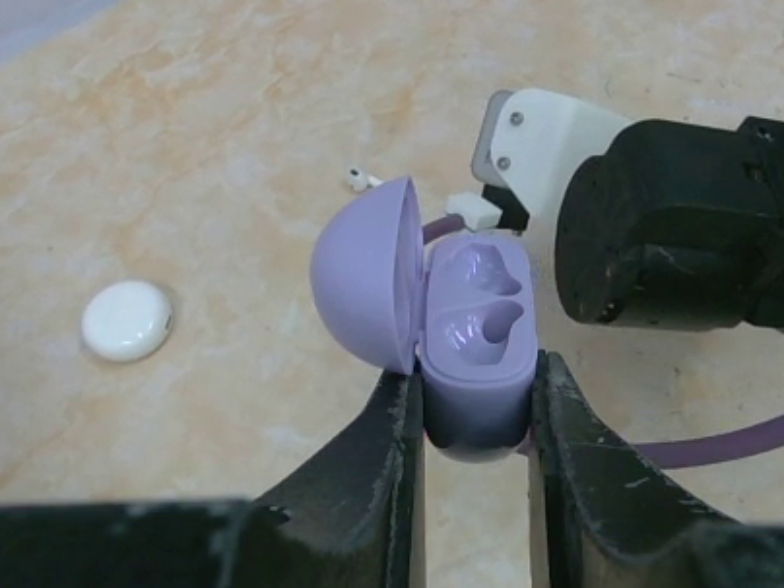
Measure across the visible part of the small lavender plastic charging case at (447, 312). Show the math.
True size ≈ 4.5 cm
Edge pixels: (347, 205), (529, 399)
Size in pixels = √((529 - 347)² + (399 - 205)²) = 266 px
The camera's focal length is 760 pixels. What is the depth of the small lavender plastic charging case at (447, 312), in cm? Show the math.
Distance = focal length × true size / size in pixels = 760 × 4.5 / 266 = 12.9 cm
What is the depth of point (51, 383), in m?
0.427
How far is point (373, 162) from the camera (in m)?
0.506
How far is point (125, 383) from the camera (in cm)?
42.6
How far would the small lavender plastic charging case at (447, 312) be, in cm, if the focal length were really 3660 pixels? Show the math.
Distance = focal length × true size / size in pixels = 3660 × 4.5 / 266 = 61.9 cm
